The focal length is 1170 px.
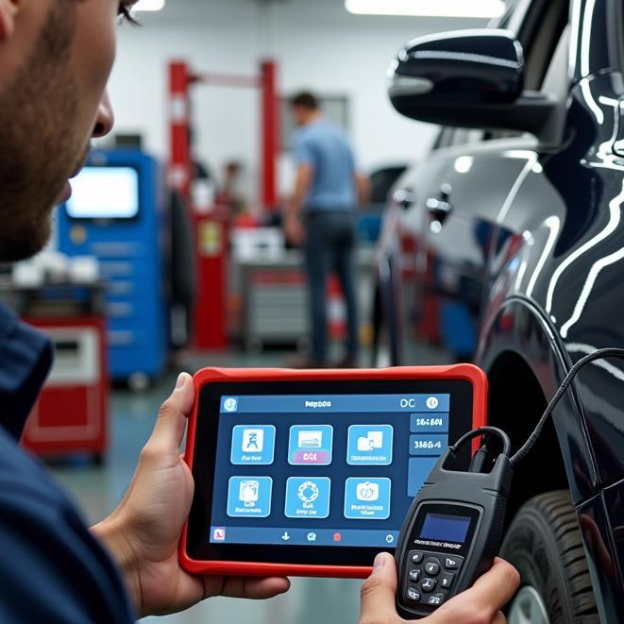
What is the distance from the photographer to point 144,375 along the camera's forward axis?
736 cm

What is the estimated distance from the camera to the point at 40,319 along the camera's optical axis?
4956 mm

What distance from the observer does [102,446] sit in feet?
15.9

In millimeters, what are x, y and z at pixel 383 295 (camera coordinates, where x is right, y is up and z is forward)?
(185, 43, 3029)

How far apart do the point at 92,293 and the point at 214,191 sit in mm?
6063

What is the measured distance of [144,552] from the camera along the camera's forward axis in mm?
1177

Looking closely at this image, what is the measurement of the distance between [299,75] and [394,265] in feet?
42.5

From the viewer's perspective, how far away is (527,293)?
1376mm

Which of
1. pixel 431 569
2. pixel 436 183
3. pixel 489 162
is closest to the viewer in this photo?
pixel 431 569

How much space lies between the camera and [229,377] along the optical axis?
1.25 m

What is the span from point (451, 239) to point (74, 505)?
1.56 meters

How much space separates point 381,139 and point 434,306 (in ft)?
44.3

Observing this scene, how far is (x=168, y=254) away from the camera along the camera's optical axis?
7902 millimetres

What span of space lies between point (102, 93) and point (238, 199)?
37.1 ft

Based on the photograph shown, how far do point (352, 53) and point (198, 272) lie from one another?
6.39 meters

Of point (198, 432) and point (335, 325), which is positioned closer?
point (198, 432)

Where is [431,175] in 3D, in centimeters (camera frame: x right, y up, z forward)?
(25, 29, 249)

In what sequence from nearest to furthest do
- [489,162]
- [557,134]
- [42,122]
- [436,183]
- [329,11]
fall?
1. [42,122]
2. [557,134]
3. [489,162]
4. [436,183]
5. [329,11]

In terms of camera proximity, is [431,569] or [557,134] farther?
[557,134]

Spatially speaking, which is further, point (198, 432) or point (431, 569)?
point (198, 432)

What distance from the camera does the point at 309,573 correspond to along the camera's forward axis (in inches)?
44.6

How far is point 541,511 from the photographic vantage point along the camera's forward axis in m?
1.32

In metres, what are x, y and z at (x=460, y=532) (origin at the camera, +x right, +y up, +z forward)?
(0.11, -0.17, 0.89)
